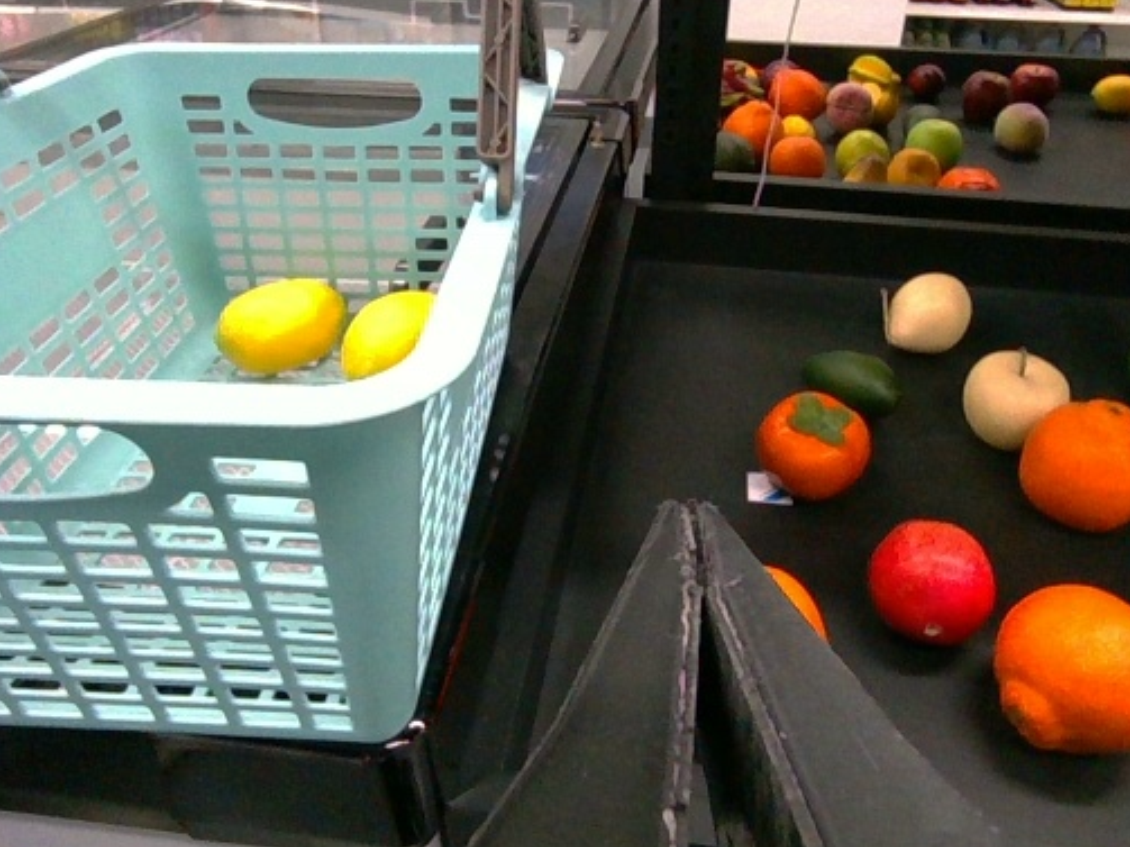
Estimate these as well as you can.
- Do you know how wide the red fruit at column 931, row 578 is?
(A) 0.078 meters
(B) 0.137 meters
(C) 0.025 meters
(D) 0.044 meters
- A
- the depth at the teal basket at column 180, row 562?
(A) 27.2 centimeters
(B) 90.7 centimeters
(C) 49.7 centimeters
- A
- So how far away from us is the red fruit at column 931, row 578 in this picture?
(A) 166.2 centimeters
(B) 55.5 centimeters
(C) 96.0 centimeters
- B
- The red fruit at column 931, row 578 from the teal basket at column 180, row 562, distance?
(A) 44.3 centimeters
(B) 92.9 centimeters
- A
